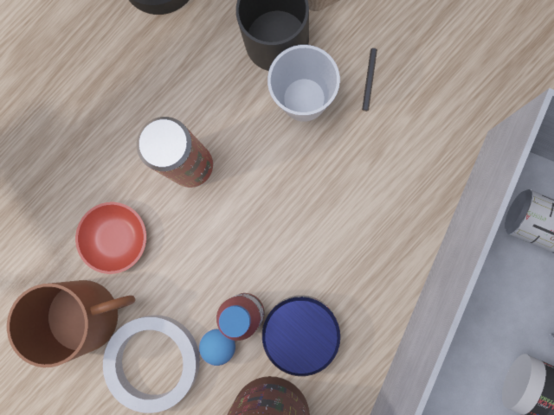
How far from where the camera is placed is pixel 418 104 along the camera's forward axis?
2.201 feet

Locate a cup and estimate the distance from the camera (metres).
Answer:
(303, 81), 0.676 metres

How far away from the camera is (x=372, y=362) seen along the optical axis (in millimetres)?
648

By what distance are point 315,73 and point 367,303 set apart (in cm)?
26.7

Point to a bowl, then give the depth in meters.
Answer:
(110, 238), 0.673 meters

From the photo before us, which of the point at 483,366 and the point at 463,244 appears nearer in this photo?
the point at 463,244

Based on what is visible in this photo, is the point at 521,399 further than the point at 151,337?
No

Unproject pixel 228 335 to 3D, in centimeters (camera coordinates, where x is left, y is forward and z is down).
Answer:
(4.8, 56.5, 12.5)

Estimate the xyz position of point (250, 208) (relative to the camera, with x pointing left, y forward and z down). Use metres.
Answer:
(0.031, 0.671, 0.002)

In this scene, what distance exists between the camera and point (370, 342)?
0.650 meters

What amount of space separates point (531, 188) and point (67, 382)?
0.572 meters

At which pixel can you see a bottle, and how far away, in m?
[240, 316], 0.566 m

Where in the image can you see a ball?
(216, 347)

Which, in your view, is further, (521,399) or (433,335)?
(521,399)

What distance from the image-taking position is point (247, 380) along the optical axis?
65.4 cm

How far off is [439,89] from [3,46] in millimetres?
526

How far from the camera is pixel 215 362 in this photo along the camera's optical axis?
62.4cm

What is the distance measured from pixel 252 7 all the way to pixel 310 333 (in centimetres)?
36.7

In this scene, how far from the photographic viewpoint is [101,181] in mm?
683

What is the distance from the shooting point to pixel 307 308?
62.3 centimetres

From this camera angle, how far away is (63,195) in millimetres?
684
